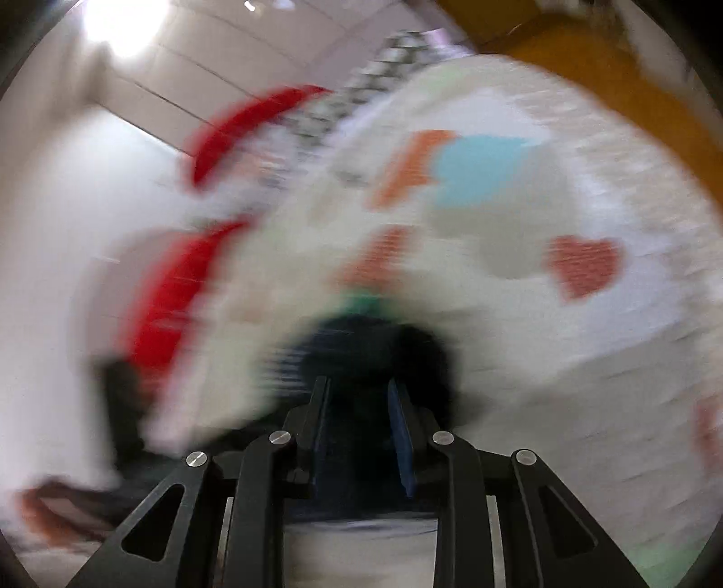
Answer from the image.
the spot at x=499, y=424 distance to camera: 117mm
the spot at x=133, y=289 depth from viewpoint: 1394mm
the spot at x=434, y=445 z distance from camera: 71mm
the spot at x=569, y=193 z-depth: 128mm
